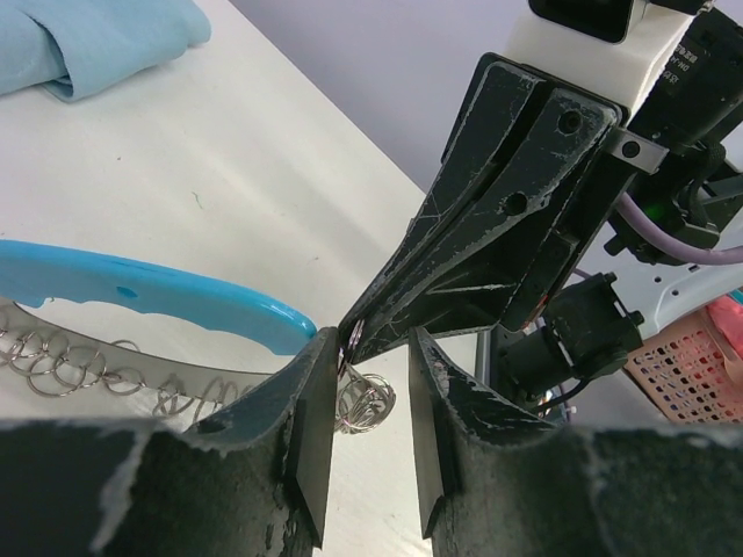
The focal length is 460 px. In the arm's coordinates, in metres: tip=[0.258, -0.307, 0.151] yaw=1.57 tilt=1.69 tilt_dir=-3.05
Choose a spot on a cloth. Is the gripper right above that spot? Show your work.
Cloth: at (76, 46)
Where the gripper would land: (360, 345)
Gap right in the image: about -0.171 m
Gap up in the image: about 0.223 m
Image right, in the arm's axes = (cos(yaw), sin(yaw)) = (cos(1.57), sin(1.57)) = (0.001, 1.000)
Image up, in the arm's axes = (-sin(yaw), cos(yaw)) = (-1.000, 0.001)
Move = gap right * image right + gap up * image up = -0.171 * (0.001, 1.000) + 0.223 * (-1.000, 0.001) = (-0.223, -0.171) m
Target = tip + move = (0.258, -0.307) + (-0.223, -0.171) = (0.035, -0.478) m
Distance to move = sqrt((-0.223)^2 + (-0.171)^2) = 0.281 m
Lined up (within 0.02 m)? 0.281 >= 0.02, so no
